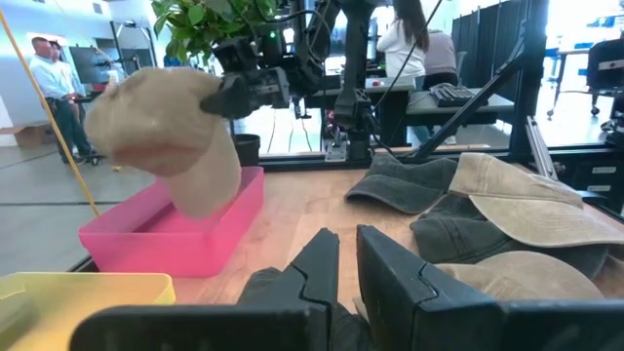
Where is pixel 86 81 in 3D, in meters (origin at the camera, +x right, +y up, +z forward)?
(-2.930, 1.253, 4.008)

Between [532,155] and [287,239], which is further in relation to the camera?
[532,155]

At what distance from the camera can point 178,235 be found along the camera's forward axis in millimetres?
380

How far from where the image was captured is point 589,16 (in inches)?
109.19

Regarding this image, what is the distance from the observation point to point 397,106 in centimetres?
115.4

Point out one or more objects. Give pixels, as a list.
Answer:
- hat (167,121)

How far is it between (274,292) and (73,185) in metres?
4.295

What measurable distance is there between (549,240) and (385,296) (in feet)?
1.122

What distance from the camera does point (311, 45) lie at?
596mm

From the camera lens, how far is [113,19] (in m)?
4.245

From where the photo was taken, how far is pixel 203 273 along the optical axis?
40.0 centimetres

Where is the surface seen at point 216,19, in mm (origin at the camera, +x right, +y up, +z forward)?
(-163, 266, 524)

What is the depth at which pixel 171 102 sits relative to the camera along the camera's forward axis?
0.363m

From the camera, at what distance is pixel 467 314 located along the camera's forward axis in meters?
0.042

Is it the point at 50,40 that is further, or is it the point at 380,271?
the point at 50,40

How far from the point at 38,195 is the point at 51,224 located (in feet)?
3.174

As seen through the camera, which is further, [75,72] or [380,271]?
[75,72]

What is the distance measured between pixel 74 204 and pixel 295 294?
12.042 feet
